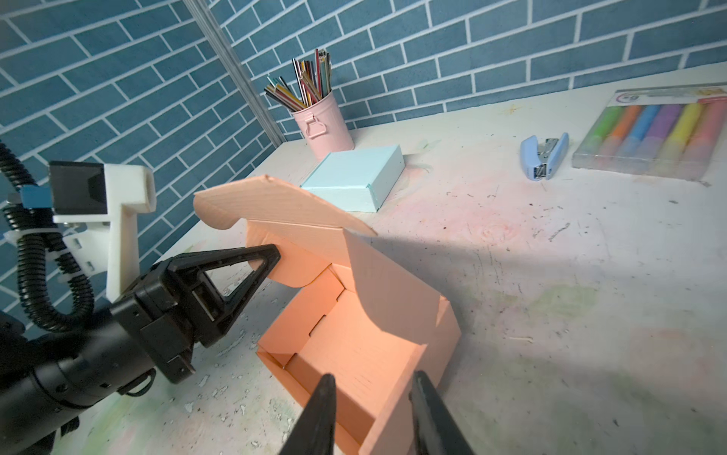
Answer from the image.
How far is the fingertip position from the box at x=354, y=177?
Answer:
33.0 centimetres
